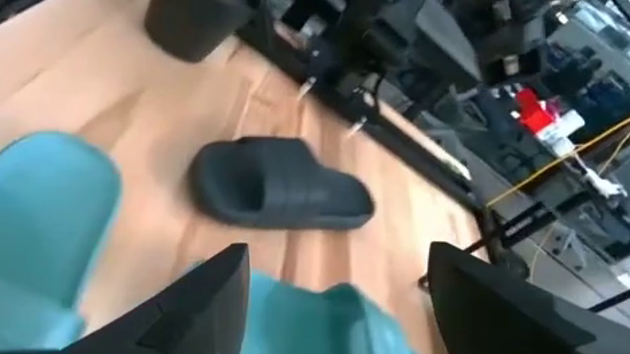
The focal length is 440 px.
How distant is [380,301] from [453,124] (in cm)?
370.2

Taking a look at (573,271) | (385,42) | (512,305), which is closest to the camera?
(512,305)

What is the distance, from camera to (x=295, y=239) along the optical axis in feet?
1.477

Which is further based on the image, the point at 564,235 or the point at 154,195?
the point at 564,235

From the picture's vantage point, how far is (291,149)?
0.437 meters

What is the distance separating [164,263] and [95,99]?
16.9cm

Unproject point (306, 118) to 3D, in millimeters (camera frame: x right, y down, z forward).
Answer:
(-13, -86, 641)

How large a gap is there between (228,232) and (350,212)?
158 millimetres

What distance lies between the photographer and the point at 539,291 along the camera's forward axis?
0.079 metres

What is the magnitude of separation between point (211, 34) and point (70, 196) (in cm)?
26.6

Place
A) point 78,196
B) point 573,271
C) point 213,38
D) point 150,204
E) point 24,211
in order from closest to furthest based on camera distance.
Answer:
point 24,211
point 78,196
point 150,204
point 213,38
point 573,271

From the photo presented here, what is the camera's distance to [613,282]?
4.821 metres

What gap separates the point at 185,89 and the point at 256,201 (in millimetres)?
177

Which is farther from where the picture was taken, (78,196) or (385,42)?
(385,42)

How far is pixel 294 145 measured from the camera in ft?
1.455

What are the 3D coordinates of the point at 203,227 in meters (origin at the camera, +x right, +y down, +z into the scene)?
(-0.098, 0.044, 0.375)

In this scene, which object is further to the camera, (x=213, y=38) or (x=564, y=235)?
(x=564, y=235)

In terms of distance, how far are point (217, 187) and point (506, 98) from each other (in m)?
2.399

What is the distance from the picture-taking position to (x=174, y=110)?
1.477ft

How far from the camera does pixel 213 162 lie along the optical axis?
398 mm

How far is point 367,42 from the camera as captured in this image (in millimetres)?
647

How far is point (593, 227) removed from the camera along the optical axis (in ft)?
15.046

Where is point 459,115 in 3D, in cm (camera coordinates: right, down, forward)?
(121.8, -51.7, 371.4)
